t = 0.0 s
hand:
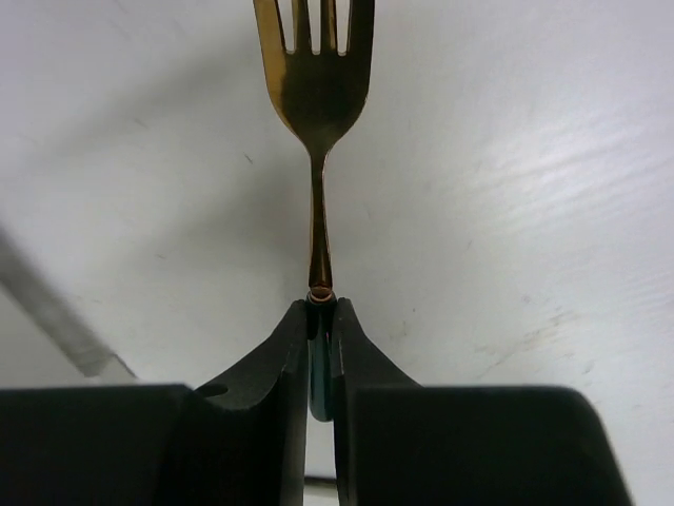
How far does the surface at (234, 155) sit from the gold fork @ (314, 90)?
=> around 4.6 cm
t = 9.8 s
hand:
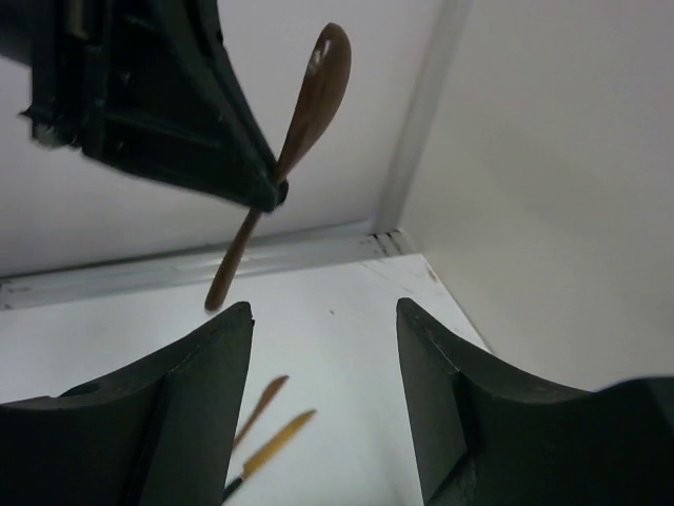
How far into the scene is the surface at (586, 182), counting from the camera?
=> around 45.1 cm
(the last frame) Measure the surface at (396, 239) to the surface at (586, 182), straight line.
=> around 39.3 cm
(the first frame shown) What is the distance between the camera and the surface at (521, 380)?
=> around 19.0 cm
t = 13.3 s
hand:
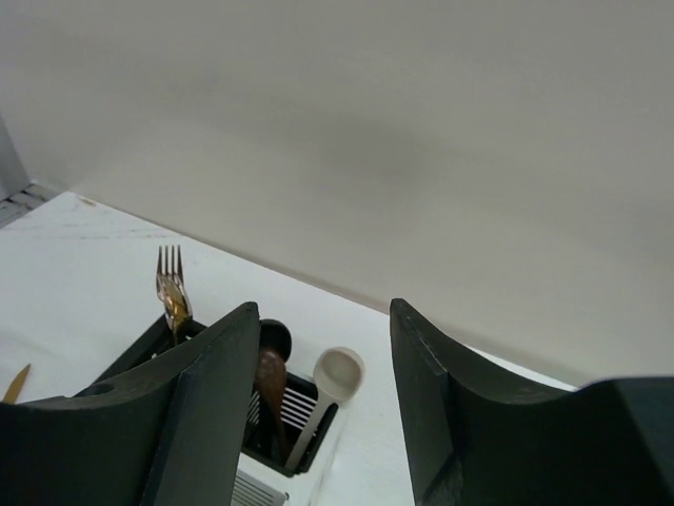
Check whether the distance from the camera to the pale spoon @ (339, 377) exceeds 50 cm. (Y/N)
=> N
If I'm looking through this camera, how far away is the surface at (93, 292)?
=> around 58.9 cm
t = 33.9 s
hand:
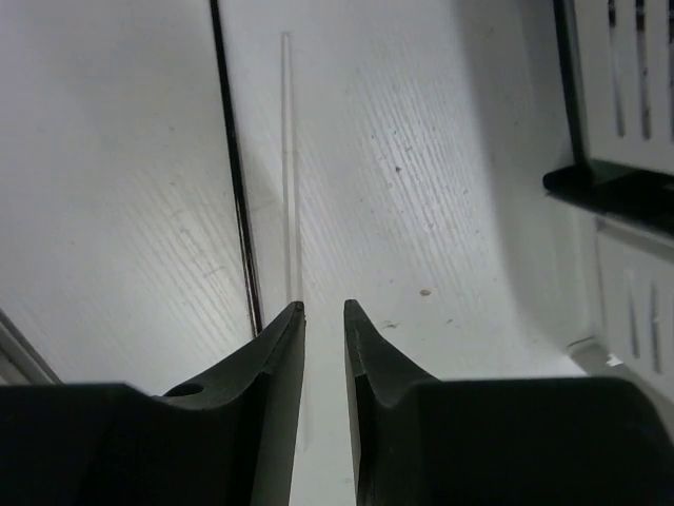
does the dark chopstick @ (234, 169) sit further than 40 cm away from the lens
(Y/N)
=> N
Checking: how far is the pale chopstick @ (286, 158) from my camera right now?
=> around 19.7 cm
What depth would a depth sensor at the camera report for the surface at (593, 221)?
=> around 20.0 cm
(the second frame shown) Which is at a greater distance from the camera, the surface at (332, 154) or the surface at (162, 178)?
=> the surface at (332, 154)
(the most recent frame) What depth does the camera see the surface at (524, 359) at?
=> around 25.3 cm
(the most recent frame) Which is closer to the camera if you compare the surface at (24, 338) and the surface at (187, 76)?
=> the surface at (187, 76)
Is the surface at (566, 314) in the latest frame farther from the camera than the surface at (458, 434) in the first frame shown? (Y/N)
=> Y
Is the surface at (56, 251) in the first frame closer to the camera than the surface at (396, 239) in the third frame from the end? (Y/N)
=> Y
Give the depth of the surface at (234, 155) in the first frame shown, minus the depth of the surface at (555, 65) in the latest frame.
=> -5.2 cm
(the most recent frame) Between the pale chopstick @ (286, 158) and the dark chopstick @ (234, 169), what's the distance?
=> around 2.5 cm
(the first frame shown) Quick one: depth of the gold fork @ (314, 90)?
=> around 10.5 cm
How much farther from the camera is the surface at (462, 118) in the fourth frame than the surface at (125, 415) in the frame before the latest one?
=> 14.2 cm
